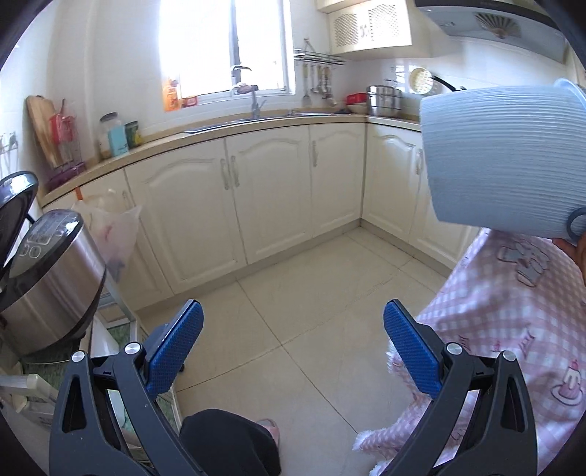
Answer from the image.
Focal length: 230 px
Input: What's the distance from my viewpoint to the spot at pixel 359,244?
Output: 140.6 cm.
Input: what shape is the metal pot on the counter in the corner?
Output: round, like a cylinder
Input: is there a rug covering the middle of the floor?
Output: no, the middle of the floor is just bare tile.
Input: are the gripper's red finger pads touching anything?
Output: the finger pads are actually blue, and they aren't gripping anything.
